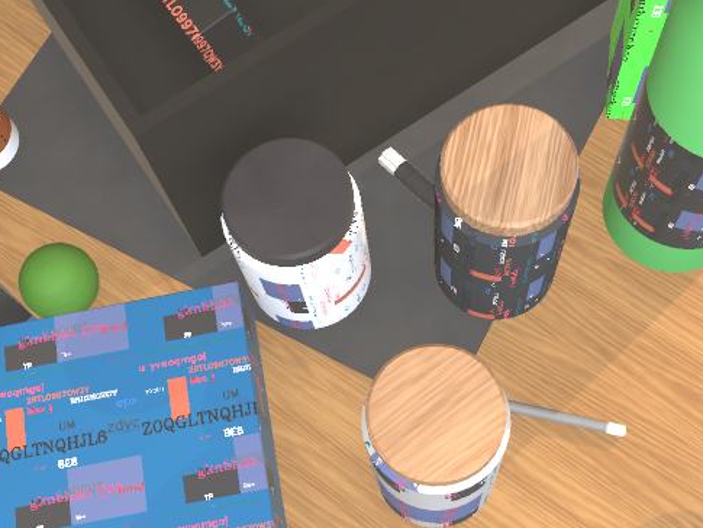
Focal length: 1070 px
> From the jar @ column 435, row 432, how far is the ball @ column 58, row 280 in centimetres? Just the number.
28.0
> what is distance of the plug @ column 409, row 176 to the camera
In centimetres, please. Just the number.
70.3
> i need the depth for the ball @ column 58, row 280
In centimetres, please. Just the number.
65.9
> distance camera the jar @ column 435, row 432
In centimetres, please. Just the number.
50.1
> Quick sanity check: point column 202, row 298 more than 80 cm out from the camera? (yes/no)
no
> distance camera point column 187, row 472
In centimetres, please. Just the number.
59.4
